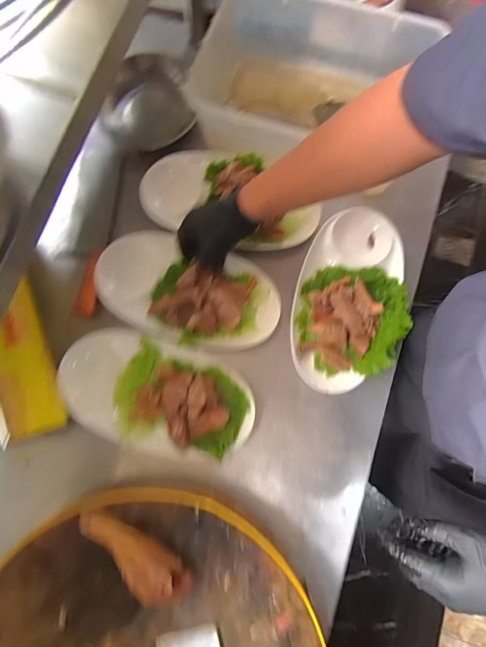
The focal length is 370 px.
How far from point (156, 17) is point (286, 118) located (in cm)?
34.7

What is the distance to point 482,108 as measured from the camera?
24.9 cm

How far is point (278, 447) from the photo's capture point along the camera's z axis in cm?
58.0

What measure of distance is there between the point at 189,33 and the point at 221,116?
1.108 feet

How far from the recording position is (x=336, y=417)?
58.9cm

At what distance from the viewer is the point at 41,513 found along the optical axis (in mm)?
641

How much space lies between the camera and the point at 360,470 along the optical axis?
1.893ft

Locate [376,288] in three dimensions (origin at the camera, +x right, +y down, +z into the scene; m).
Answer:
(0.223, -0.058, 0.611)

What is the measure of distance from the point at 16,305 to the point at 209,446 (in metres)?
0.362

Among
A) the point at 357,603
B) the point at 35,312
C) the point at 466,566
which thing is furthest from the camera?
the point at 357,603

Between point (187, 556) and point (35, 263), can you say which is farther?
point (35, 263)

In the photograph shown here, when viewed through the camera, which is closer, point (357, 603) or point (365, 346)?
point (365, 346)

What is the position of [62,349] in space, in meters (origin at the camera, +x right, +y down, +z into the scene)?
(-0.294, 0.042, 0.597)

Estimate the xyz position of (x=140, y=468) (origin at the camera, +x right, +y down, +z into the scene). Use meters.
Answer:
(-0.168, 0.239, 0.600)

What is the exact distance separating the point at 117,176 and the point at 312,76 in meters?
0.419

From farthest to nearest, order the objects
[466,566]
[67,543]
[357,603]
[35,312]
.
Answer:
[357,603]
[35,312]
[67,543]
[466,566]

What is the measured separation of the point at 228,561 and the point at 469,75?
0.574 m

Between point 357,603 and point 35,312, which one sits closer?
point 35,312

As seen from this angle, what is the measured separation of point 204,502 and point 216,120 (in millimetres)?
571

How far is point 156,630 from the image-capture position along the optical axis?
1.508 ft

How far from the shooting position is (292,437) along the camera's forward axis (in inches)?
23.01

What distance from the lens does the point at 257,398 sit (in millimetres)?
586

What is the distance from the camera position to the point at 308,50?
2.274 feet
